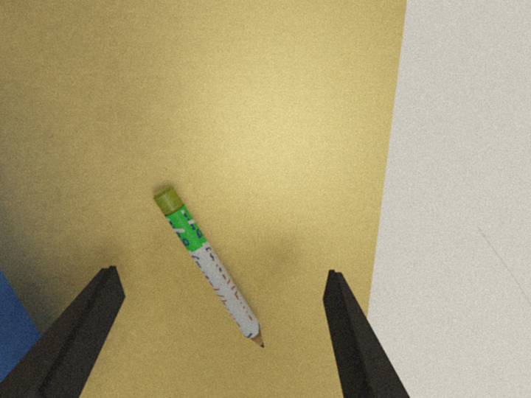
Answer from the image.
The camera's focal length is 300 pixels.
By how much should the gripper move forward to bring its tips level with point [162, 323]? Roughly 1 cm
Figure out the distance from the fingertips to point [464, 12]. Roughly 14 cm
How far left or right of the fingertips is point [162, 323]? Left by 3 cm
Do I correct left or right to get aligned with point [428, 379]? Right
